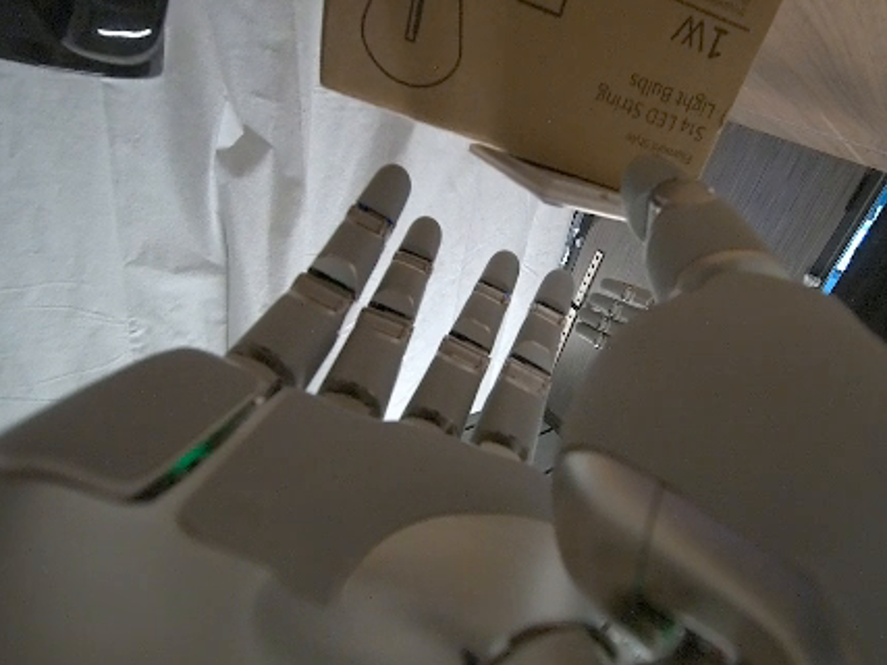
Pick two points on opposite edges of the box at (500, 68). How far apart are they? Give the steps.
Actual size ≈ 15.3 cm
Endpoints: (323, 68), (748, 68)
Apparent size = 748 − 323 = 425 px
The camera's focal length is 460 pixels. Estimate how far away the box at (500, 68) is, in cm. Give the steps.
Distance from the camera = focal length × actual size / apparent size = 460 × 15.3 / 425 = 16.6 cm
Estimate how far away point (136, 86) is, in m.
0.514
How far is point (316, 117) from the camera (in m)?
0.662
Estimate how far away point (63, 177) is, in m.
0.502
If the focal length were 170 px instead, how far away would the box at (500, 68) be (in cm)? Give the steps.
Distance from the camera = focal length × actual size / apparent size = 170 × 15.3 / 425 = 6.1 cm
